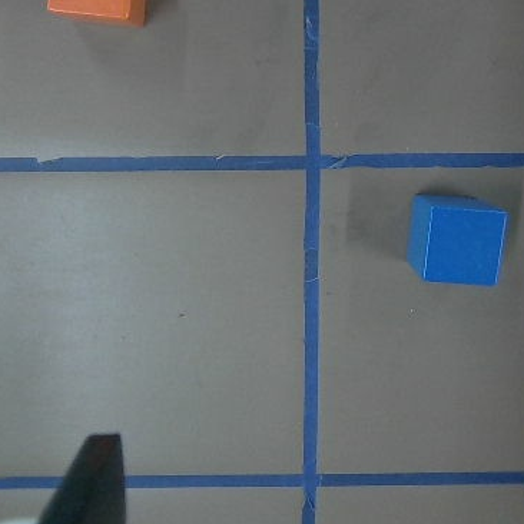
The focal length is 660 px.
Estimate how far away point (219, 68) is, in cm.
45.0
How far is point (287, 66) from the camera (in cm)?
45.0
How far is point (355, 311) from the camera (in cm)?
47.8
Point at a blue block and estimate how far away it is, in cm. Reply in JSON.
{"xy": [458, 232], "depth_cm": 42.1}
